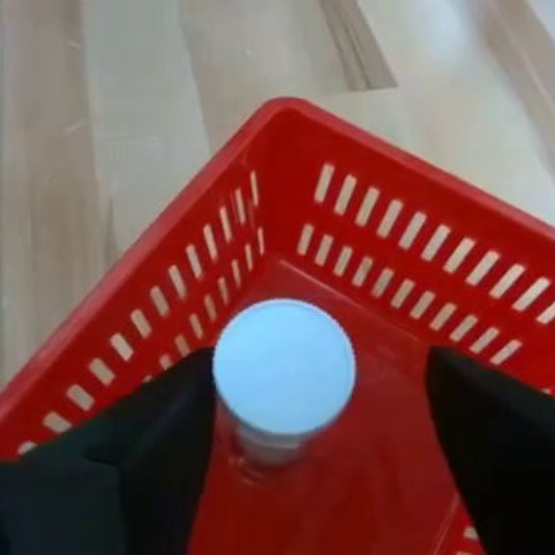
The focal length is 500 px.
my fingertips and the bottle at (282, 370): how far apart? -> About 0.5 in.
